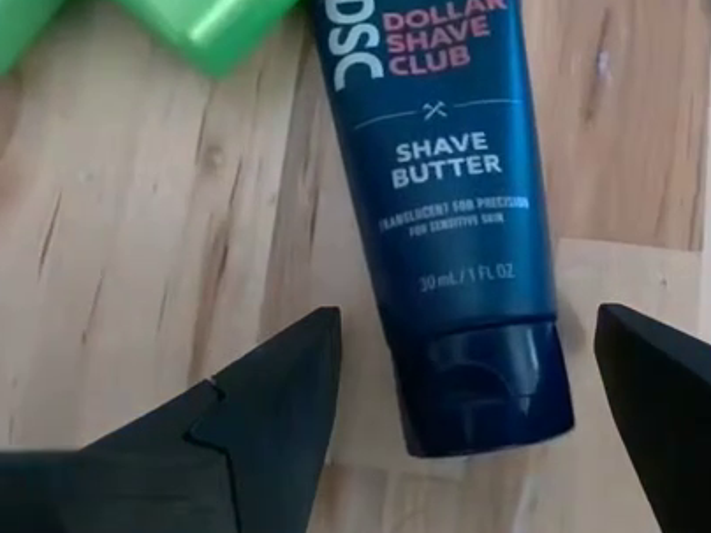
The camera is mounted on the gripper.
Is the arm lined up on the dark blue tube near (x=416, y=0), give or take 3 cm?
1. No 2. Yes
1.
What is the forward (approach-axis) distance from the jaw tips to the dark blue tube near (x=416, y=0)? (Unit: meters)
0.024 m
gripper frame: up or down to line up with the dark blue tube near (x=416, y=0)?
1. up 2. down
1.
